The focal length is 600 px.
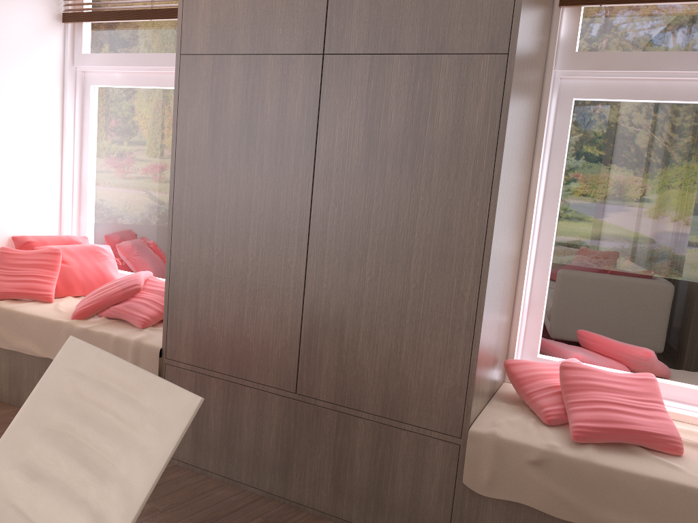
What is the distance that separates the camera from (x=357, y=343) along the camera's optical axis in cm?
228

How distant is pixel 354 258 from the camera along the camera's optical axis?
7.40ft

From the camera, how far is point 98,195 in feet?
12.4

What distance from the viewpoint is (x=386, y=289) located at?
2212mm

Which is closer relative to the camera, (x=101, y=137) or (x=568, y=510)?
(x=568, y=510)

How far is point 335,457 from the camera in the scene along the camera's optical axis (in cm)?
237

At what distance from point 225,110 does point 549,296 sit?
5.23 feet

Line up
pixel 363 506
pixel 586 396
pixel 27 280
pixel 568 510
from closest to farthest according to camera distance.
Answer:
pixel 568 510, pixel 586 396, pixel 363 506, pixel 27 280

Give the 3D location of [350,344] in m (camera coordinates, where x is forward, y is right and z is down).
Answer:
(2.30, 0.01, 0.31)

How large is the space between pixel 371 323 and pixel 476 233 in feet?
1.70

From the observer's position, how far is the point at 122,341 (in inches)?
110

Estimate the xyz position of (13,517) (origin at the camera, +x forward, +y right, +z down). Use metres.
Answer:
(1.70, -0.94, 0.72)

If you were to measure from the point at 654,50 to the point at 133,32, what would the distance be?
2717 millimetres

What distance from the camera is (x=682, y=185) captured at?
2.40 metres

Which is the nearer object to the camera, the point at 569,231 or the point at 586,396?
the point at 586,396

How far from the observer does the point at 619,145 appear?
8.16 ft

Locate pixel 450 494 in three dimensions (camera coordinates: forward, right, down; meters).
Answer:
(2.18, 0.36, 0.84)

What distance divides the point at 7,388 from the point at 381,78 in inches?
101

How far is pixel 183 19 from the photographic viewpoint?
2.50 metres

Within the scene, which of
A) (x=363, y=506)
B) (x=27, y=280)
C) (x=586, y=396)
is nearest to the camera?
(x=586, y=396)

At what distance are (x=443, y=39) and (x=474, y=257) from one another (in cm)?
75

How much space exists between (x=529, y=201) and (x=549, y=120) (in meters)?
0.35
